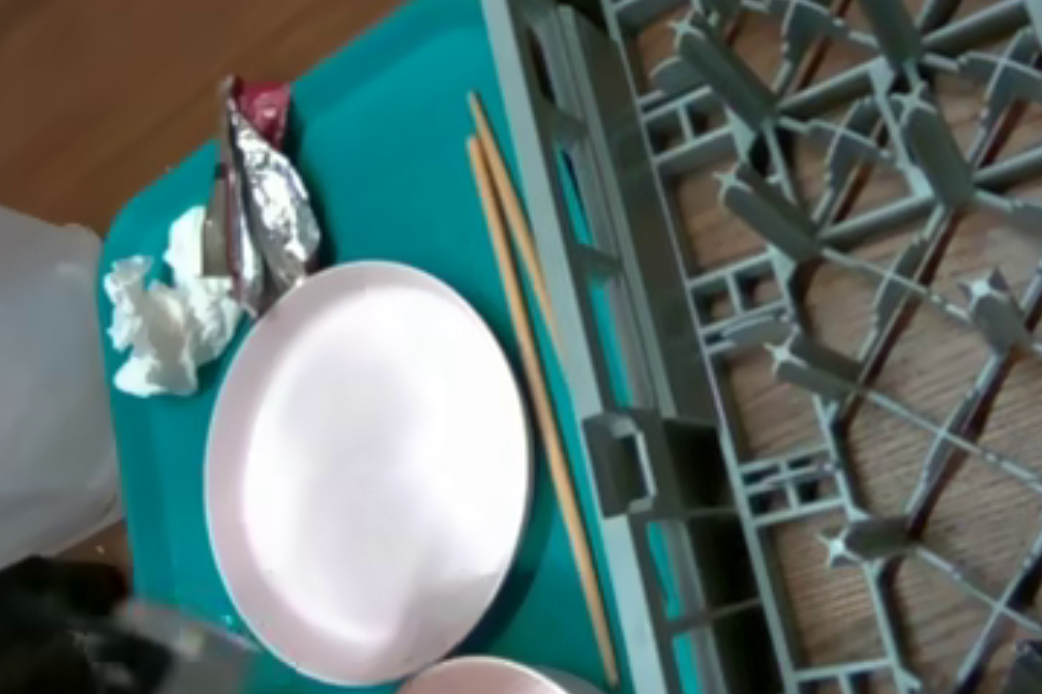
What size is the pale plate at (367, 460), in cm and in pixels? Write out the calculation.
Real span ≈ 18.9 cm
Opposite edges: (367, 262), (367, 683)
Span in the image = 683 − 262 = 421 px
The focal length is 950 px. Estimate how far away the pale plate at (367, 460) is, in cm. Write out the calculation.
Depth = focal length × real span / span in the image = 950 × 18.9 / 421 = 42.6 cm
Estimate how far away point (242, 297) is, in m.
0.441
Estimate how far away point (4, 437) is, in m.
0.460
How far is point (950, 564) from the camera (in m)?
0.301
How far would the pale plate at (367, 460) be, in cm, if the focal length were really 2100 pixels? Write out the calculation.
Depth = focal length × real span / span in the image = 2100 × 18.9 / 421 = 94.3 cm
